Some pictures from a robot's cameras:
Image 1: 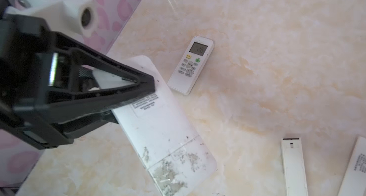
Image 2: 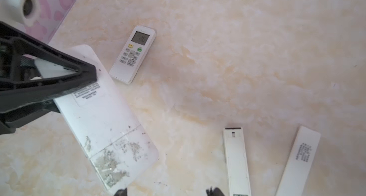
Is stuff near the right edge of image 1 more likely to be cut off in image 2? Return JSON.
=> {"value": "no"}
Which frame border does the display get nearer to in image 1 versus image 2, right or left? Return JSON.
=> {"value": "right"}
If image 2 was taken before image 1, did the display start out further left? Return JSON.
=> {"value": "yes"}
